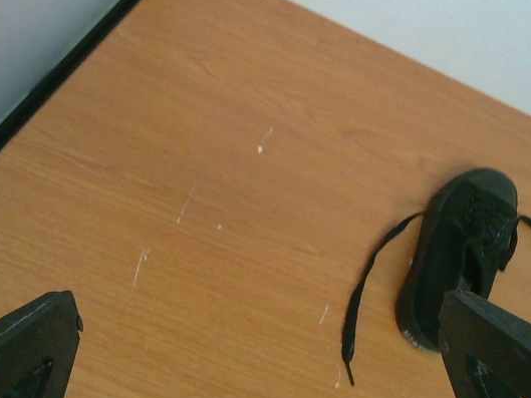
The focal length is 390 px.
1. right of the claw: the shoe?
Yep
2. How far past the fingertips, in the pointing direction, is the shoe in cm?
29.3 cm
